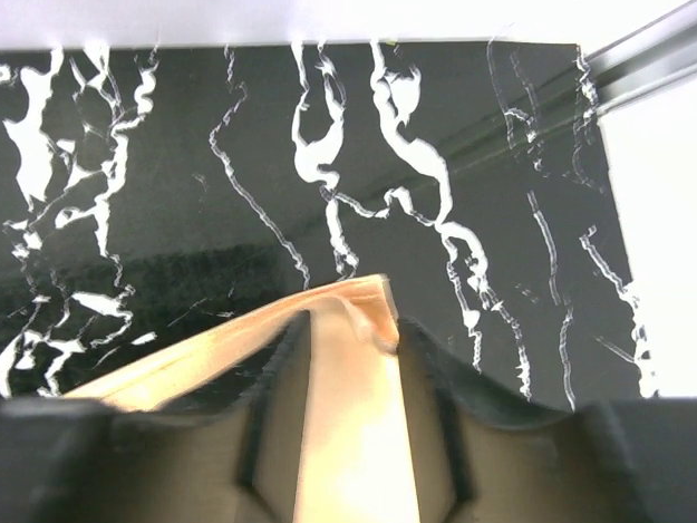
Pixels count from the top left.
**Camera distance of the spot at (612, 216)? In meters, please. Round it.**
Approximately 0.23 meters.

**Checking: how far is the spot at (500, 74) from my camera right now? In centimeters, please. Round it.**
Approximately 20 centimeters.

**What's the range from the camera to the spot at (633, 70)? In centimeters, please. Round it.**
Approximately 24 centimeters.

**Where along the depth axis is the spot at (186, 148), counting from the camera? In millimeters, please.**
Approximately 144 millimeters.

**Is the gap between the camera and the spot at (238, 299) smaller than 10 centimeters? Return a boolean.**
False

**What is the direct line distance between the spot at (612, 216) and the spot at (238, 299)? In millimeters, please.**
Approximately 197 millimeters.

